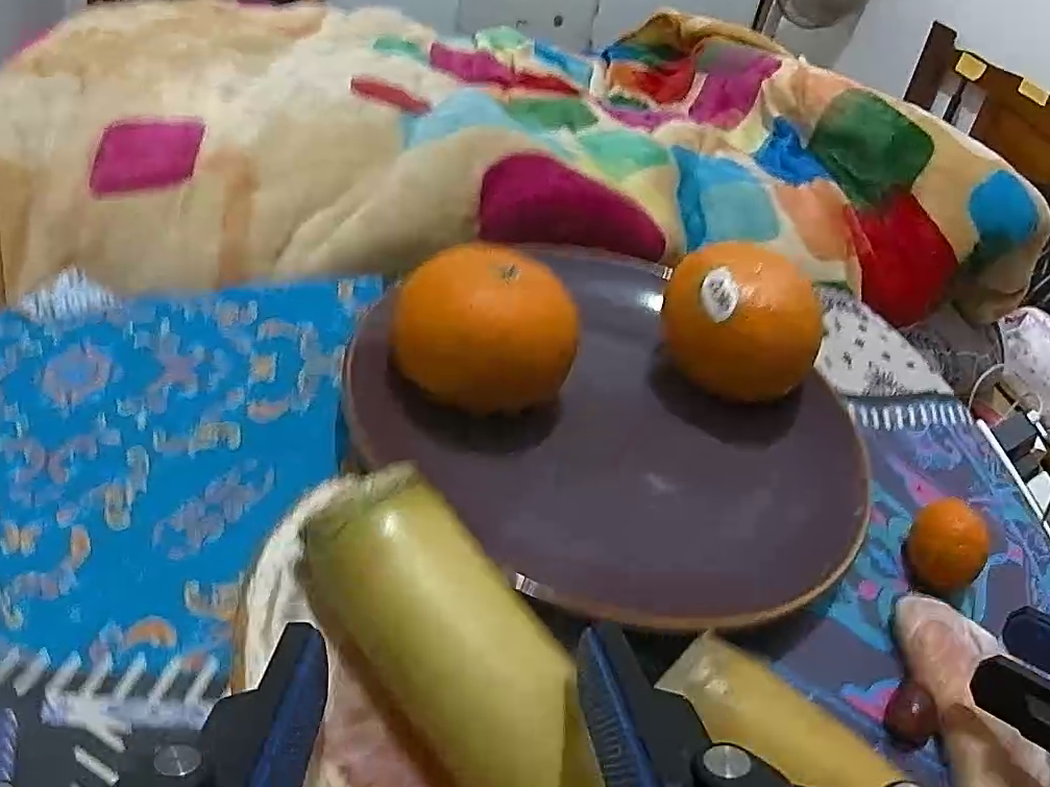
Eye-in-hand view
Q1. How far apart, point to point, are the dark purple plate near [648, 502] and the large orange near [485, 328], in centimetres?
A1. 7.7 centimetres

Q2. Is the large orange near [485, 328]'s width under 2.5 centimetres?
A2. no

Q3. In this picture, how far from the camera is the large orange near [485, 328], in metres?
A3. 0.192 metres

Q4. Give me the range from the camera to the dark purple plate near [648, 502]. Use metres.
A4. 0.205 metres

